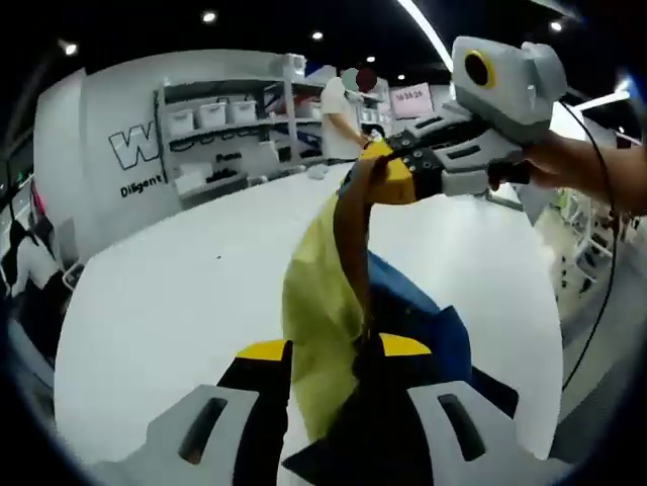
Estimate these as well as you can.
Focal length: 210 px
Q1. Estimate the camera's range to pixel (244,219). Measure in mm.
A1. 583 millimetres

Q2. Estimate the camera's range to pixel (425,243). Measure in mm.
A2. 377 millimetres

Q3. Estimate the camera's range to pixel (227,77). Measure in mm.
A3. 1537 millimetres

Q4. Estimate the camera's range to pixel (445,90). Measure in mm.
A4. 3812 millimetres

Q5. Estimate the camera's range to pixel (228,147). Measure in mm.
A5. 2366 millimetres

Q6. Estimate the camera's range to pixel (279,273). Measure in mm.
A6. 329 millimetres

